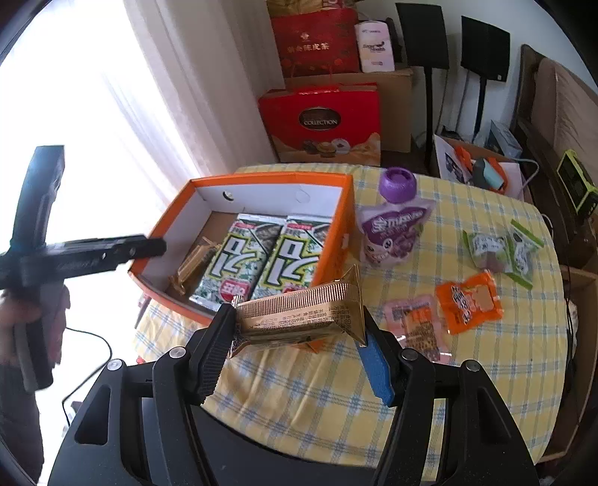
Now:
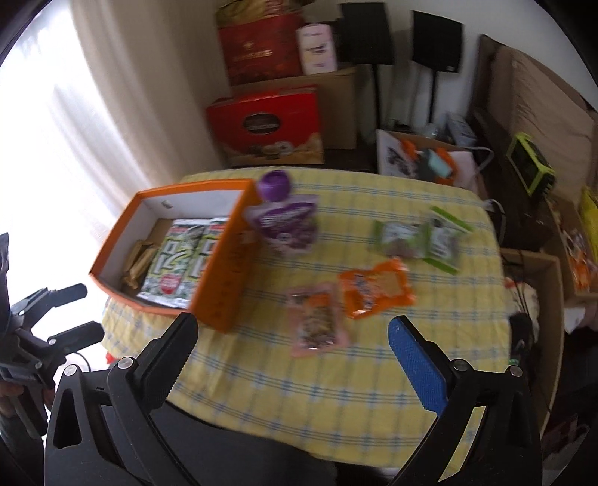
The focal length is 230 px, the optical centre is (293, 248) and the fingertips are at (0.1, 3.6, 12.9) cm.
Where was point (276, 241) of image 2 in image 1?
[381, 247]
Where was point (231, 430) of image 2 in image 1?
[322, 463]
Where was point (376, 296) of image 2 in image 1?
[472, 310]
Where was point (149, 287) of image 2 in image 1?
[206, 291]
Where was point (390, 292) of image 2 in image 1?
[483, 307]
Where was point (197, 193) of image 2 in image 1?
[273, 185]
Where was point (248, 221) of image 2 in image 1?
[356, 223]
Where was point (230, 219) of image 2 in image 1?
[335, 219]
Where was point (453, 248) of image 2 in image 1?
[528, 263]
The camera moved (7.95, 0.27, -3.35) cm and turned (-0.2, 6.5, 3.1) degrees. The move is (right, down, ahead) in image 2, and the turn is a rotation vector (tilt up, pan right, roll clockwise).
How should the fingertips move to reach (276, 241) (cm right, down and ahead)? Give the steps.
Match in image 1: (381, 247)
Lens distortion: small
Without the rotation = (381, 247) rotated by (0.2, -6.5, -3.1) degrees = (352, 242)
Parallax in x = 352 - 276 = 76 px
Pixels from centre = 352 - 293 = 59 px
Depth = (focal length * move right - pixels from centre * move ahead) / parallax = (230 * 7.95 - 59 * (-3.35)) / 76 = (1828.5 - (-197.65)) / 76 = 2026.15 / 76 = 26.7 cm
Right of the camera = (x - centre x) * depth / focal length = (276 - 293) * 26.7 / 230 = -2.0 cm
Down from the camera = (y - centre y) * depth / focal length = (241 - 248) * 26.7 / 230 = -0.8 cm
Offset = (right, down, depth) - fingertips = (-2.0, -0.8, 26.7) - (0.1, 3.6, 12.9) = (-2.1, -4.4, 13.8) cm
Between the fingers? no
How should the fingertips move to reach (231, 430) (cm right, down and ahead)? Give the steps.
Match in image 1: (322, 463)
Lens distortion: too large to triangulate
Estimated depth ~ 16.8 cm
Right of the camera ~ -6.1 cm
Down from the camera ~ 18.0 cm
Offset = (right, down, depth) - fingertips = (-6.1, 18.0, 16.8) - (0.1, 3.6, 12.9) = (-6.2, 14.4, 3.9) cm
Between the fingers? no
